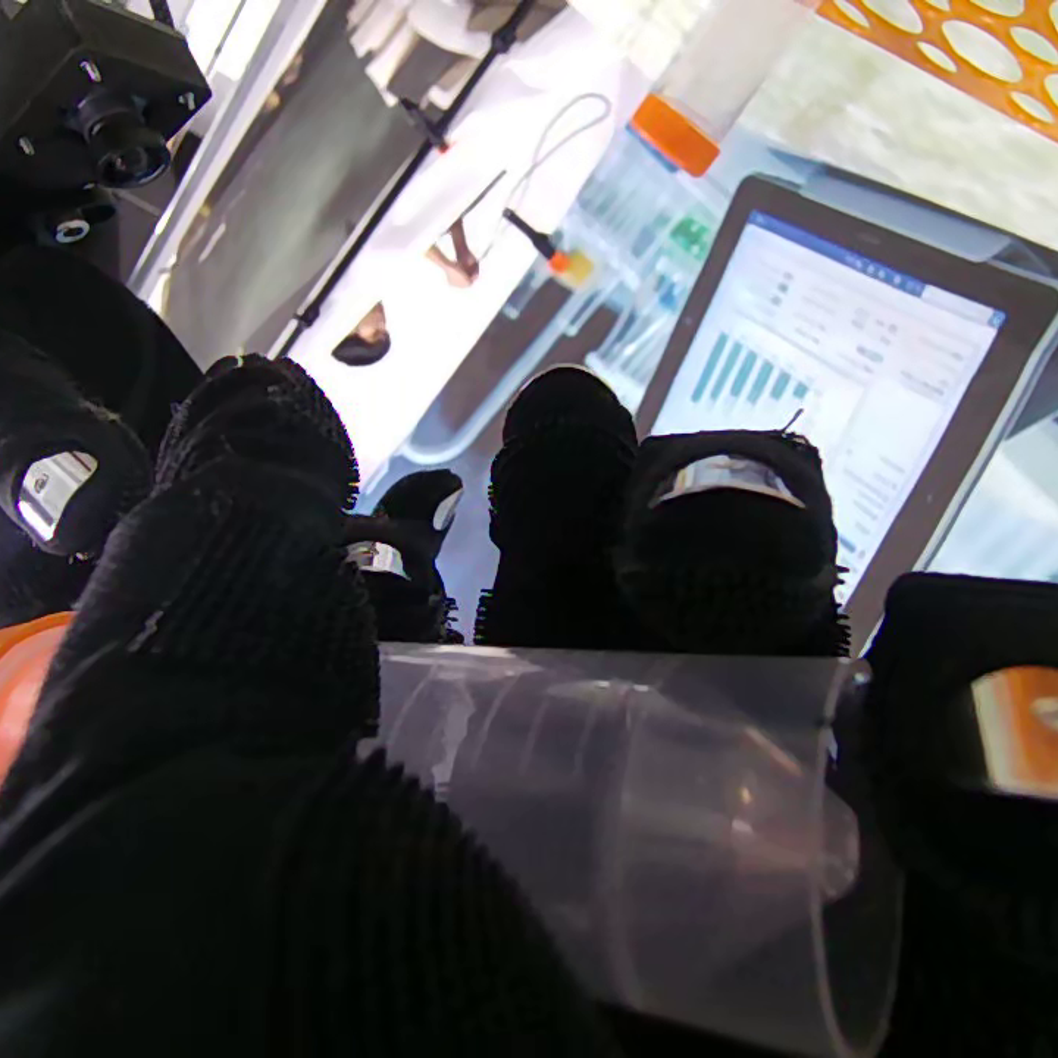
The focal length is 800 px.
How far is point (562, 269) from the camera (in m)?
1.069
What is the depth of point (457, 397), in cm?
110.8
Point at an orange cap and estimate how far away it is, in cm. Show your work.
Position in the image: (660, 122)
Edge pixels: (639, 107), (710, 164)
Size in pixels = √((710 − 639)² + (164 − 107)²) = 91 px
True size ≈ 3.2 cm
Distance from the camera = focal length × true size / size in pixels = 800 × 3.2 / 91 = 28.1 cm
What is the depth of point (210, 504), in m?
0.079
